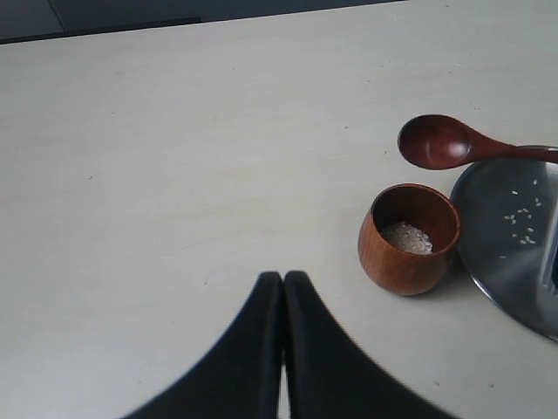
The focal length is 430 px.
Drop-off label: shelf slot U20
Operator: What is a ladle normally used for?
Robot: It is used for scooping and serving food such as soup.
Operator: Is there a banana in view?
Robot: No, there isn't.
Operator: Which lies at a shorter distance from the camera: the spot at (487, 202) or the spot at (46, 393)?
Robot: spot at (46, 393)
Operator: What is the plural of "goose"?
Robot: Geese
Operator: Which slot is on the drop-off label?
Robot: The label gives slot U20.
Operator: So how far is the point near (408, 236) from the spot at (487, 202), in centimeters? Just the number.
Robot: 9.6
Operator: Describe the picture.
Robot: A brown cup with small pale bits inside sits on a pale surface beside a dark grey plate, with a reddish-brown spoon above it.
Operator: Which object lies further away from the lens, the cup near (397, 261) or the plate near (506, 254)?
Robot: plate
